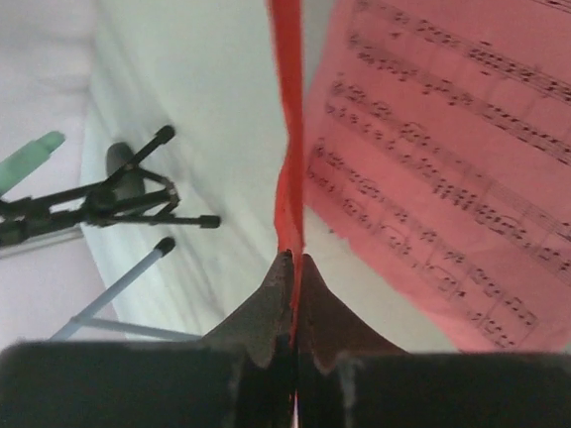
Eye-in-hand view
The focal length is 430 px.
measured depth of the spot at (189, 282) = 55.8 cm
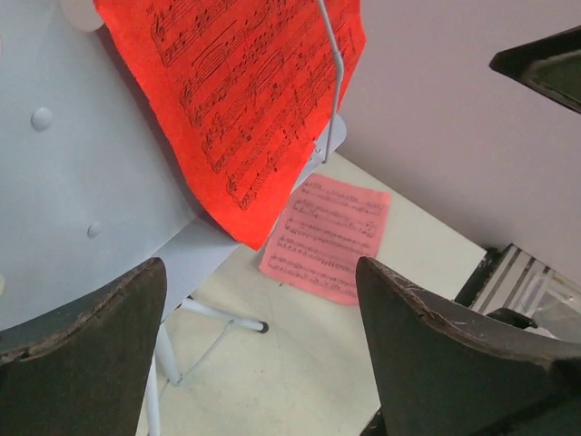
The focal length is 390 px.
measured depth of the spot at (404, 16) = 72.1 cm
